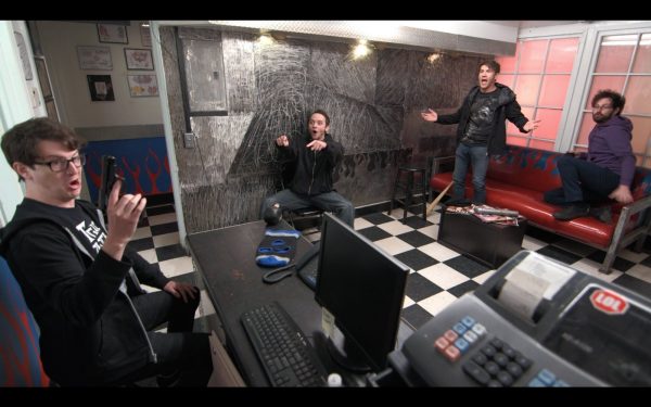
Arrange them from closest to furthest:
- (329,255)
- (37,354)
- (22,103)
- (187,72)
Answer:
(329,255) → (37,354) → (22,103) → (187,72)

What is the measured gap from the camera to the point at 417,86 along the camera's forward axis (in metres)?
3.77

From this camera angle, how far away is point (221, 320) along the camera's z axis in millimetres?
1200

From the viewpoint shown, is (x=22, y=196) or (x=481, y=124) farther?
(x=481, y=124)

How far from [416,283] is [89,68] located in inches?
159

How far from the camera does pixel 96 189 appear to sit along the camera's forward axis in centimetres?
368

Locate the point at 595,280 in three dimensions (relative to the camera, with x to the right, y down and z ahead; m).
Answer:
(0.58, 0.16, 0.71)

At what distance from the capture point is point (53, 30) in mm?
3420

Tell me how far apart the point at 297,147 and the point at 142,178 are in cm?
211

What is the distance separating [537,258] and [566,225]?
2.57 meters

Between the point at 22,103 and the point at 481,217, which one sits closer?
the point at 22,103

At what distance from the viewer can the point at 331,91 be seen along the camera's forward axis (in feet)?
10.5

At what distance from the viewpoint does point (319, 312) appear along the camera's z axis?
1.24m

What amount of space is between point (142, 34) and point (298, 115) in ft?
7.45

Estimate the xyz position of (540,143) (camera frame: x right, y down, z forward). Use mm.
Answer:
(2716, -753, 4215)

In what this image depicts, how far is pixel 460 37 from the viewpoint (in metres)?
3.59

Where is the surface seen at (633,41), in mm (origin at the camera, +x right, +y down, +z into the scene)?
(3053, -1604, 3316)

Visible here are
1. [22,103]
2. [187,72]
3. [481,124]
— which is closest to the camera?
[22,103]

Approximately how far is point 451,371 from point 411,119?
3569 millimetres

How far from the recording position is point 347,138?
348 cm

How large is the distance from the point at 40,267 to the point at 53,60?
366cm

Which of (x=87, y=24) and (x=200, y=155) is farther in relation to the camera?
(x=87, y=24)

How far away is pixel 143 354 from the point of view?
1.20 m
